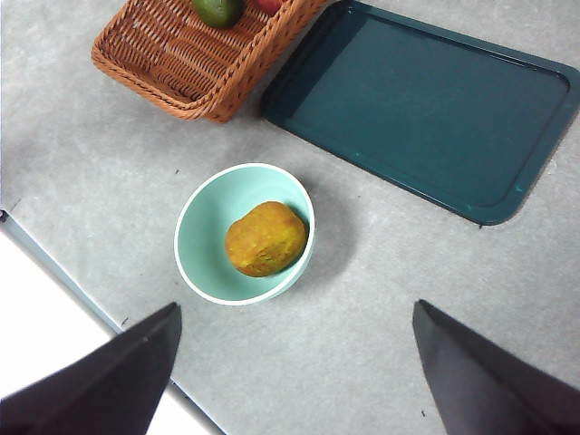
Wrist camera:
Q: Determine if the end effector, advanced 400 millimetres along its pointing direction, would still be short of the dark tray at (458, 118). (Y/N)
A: N.
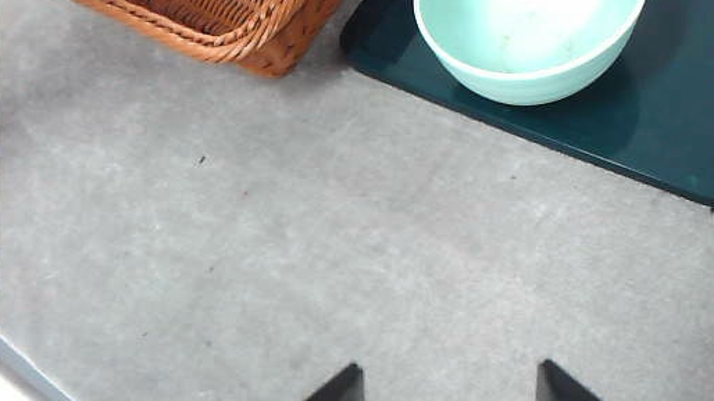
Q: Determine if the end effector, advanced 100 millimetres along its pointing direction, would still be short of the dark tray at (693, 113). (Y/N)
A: Y.
